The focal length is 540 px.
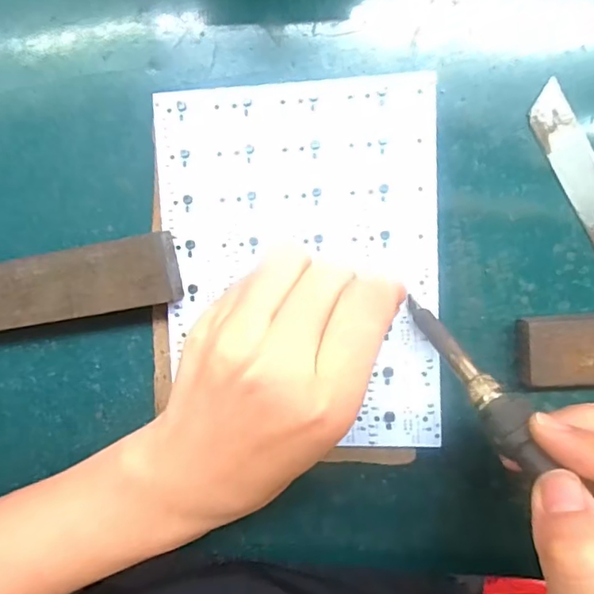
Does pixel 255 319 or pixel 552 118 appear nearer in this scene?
pixel 255 319

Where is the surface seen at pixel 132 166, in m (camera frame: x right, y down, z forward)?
(-0.082, -0.064, 0.264)

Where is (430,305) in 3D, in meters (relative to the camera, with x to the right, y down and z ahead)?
(0.060, 0.004, 0.253)

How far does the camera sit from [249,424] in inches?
7.59

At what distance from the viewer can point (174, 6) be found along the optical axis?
10.07 inches

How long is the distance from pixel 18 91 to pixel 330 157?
0.528 ft

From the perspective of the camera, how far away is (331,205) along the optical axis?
0.824ft

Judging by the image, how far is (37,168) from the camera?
266 millimetres

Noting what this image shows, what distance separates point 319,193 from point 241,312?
0.08 meters

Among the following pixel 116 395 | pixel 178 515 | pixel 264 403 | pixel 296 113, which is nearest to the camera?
pixel 264 403

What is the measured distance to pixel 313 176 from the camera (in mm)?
250

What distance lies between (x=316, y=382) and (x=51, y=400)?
0.17 m

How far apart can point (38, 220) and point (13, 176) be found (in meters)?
0.03

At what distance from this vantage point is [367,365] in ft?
0.63

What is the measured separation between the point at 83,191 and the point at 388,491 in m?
0.21

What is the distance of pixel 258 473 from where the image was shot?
19.7 centimetres

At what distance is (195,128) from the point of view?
0.25m

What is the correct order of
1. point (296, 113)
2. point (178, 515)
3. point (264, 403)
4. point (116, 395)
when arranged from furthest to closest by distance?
1. point (116, 395)
2. point (296, 113)
3. point (178, 515)
4. point (264, 403)

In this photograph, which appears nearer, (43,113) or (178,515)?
(178,515)

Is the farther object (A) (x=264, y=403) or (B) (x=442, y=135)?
(B) (x=442, y=135)

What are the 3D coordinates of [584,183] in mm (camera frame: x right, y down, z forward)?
(129, -51, 254)

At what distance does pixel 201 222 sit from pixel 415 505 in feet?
0.57

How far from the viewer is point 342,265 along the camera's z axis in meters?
0.25
